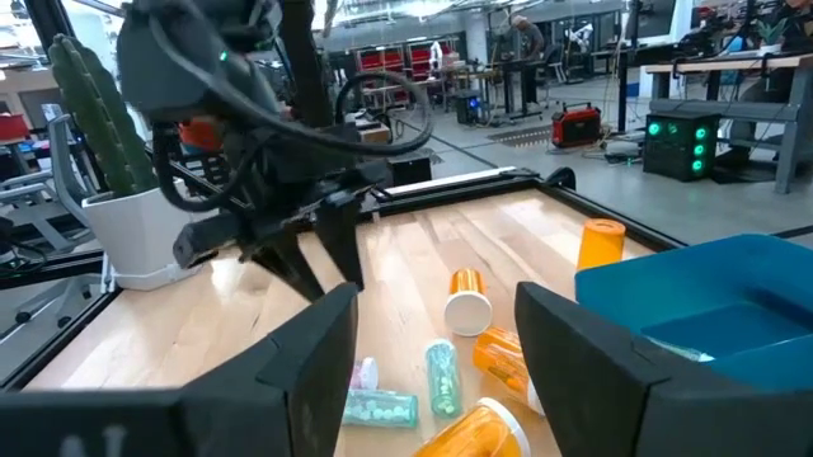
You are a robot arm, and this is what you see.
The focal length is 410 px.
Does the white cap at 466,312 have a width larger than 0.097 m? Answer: No.
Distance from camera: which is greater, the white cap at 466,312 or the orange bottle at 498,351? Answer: white cap
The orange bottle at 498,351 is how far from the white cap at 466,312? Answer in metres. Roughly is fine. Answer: 0.07
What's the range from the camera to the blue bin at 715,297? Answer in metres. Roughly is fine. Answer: 0.38
